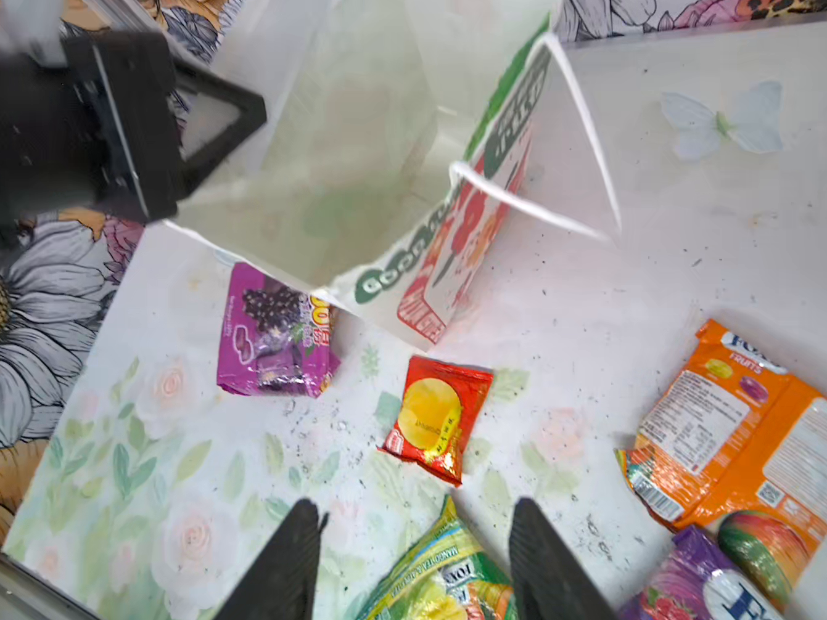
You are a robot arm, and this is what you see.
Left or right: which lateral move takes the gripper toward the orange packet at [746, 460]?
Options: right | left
right

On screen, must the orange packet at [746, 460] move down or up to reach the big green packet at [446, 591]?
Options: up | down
down

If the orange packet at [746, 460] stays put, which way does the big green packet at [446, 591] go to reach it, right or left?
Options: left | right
right

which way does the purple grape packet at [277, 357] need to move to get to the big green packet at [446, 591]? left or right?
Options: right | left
right

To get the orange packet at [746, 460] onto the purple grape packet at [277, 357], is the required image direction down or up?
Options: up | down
up

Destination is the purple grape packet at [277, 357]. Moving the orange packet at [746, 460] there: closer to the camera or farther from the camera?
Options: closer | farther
farther

